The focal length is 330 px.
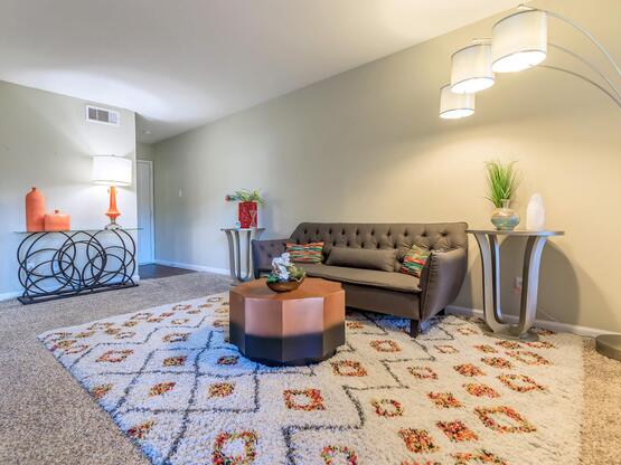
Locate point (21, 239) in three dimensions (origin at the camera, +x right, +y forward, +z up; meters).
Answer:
(-3.45, 3.74, -0.09)

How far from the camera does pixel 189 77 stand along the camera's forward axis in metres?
3.79

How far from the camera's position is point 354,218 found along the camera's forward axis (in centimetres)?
382

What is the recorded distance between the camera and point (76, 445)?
1.24m

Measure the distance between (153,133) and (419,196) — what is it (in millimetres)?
5035

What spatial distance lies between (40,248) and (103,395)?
10.8ft

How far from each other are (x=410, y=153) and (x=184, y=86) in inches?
112

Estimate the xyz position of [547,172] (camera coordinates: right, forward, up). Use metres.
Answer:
(1.86, 2.70, 0.47)

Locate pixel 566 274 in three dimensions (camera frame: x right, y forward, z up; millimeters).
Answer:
(1968, 2652, -323)

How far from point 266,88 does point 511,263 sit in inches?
134

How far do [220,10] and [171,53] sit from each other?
2.95 ft

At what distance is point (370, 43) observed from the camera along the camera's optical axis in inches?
128

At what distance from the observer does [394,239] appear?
3.27 metres

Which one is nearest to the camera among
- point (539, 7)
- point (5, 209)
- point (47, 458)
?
point (47, 458)

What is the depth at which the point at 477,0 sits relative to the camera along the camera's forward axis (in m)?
2.65

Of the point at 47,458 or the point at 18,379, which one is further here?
the point at 18,379

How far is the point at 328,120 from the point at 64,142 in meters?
3.41

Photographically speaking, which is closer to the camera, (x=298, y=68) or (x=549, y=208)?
(x=549, y=208)

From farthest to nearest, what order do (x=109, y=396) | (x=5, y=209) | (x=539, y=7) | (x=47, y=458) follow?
(x=5, y=209)
(x=539, y=7)
(x=109, y=396)
(x=47, y=458)

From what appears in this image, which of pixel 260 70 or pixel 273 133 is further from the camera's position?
pixel 273 133

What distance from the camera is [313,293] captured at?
2.07 meters

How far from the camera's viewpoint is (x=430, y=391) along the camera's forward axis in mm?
1705

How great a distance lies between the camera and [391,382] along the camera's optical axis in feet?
5.87
